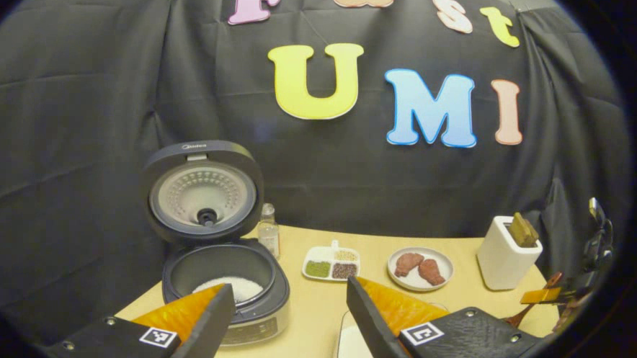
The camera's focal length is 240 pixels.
How much is the distance from the divided condiment dish at (331, 263) to the rice cooker at (258, 328)? No need to be exact.
Answer:
40cm.
What's farther from the viewpoint: the divided condiment dish at (331, 263) or the rice cooker at (258, 328)?
Answer:
The divided condiment dish.
How far away from the viewer does the small bottle at (268, 231) sit? No need to be exact.
Answer:
64cm.
Please determine how far apart point (176, 194) and point (406, 168) are. No need to be exact.
Answer:
76cm.
Are the camera and point (176, 194) separated by more than 62cm? True or false?
Answer:
False.
Work out how far point (192, 60) is from the camera's viewpoint. No need to be exact.
Answer:
75cm.
Depth to point (286, 287), please. No need to be exact.
Answer:
38cm.
